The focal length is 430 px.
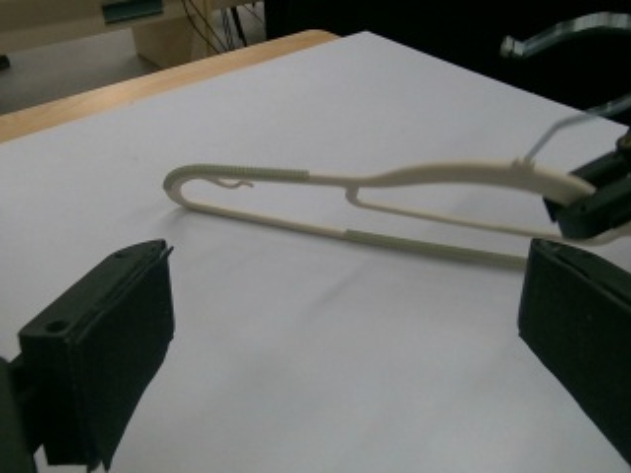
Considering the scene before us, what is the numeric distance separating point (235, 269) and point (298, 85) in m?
0.294

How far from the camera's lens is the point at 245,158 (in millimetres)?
387

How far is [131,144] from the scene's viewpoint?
1.271 feet

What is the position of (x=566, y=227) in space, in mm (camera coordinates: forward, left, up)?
(213, -123, 4)

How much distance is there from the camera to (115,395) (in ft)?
0.234

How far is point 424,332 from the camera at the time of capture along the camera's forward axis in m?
0.266

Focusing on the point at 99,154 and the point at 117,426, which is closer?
the point at 117,426

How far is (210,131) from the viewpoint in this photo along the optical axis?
415 mm

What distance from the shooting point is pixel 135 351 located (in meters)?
0.078

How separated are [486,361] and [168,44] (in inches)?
74.01

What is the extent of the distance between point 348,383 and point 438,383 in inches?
2.01

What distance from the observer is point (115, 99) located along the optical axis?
0.486m

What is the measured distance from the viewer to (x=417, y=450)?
0.213 m

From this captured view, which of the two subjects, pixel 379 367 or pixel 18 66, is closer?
pixel 379 367

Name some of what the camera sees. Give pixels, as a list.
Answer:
- hanger (377,182)

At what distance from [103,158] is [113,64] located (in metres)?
1.800

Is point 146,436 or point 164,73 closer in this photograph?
point 146,436

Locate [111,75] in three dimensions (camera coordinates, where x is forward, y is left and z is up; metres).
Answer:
(1.790, 0.872, 0.687)
